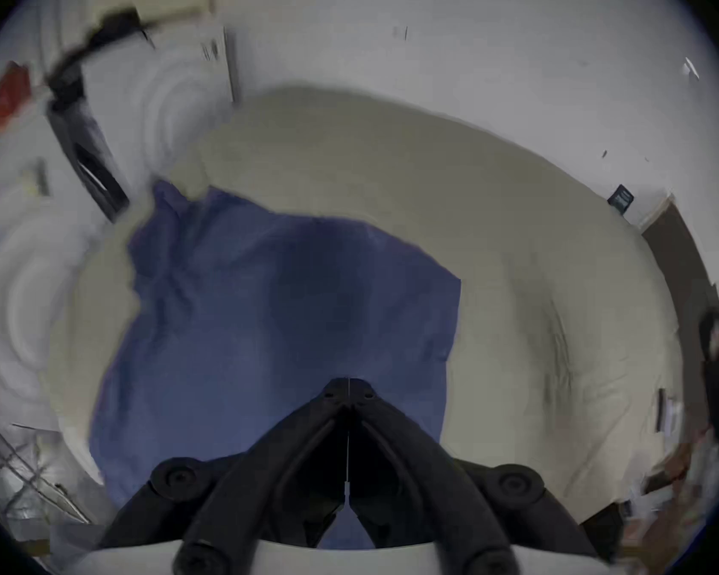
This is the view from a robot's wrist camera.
<question>Looking at this photo, what's the depth of the point at (x=182, y=329)?</question>
<answer>about 24.8 centimeters</answer>
<question>What is the distance between the camera and the point at (x=207, y=155)?</question>
<answer>about 39.6 centimeters</answer>
<question>Of the two, the point at (x=182, y=158) and the point at (x=524, y=462), which is closest to the camera?</question>
<answer>the point at (x=524, y=462)</answer>
<question>Is the point at (x=226, y=179) less than 24 centimeters from the camera? Yes or no?</question>
<answer>no</answer>
<question>What's the camera depth reading for the point at (x=537, y=412)?</question>
<answer>about 25.7 centimeters</answer>
<question>Find the depth of the point at (x=418, y=439).</question>
<answer>about 6.6 centimeters</answer>
<question>What is the Euclidean distance between the point at (x=418, y=439) and the point at (x=226, y=179)?</question>
<answer>about 46.2 centimeters</answer>
